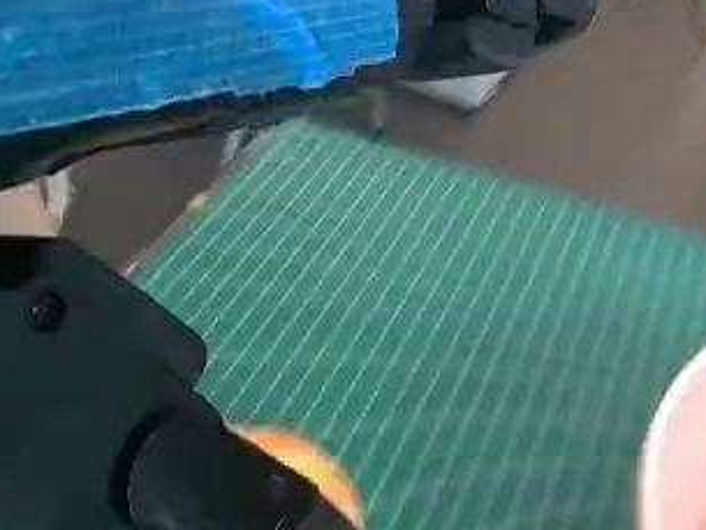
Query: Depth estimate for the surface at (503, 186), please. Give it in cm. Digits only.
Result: 48.1
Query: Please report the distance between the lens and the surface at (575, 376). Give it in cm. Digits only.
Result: 38.4
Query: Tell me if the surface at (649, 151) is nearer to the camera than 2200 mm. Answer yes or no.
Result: yes
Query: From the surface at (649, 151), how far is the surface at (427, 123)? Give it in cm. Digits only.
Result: 42.8
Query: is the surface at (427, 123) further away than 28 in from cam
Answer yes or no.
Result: yes
